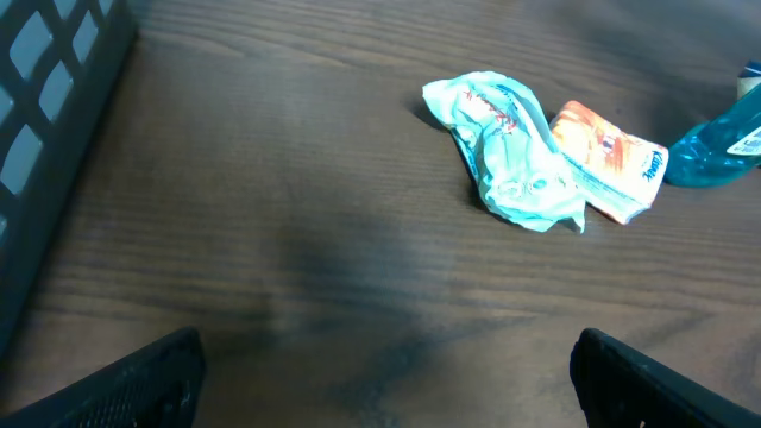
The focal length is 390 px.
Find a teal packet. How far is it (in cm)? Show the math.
Pixel: (482, 102)
Edge pixels: (466, 75), (552, 224)
Size in the image = sqrt((552 - 466)**2 + (224 - 75)**2) = 172 px
Real size ~ 10.2 cm
Depth = focal length * real size / size in the image = 390 * 10.2 / 172 = 23.1 cm
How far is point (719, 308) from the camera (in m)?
0.228
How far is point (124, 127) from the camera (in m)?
0.212
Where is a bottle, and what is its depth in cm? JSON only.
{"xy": [715, 153], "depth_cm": 24.2}
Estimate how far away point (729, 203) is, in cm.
27.5
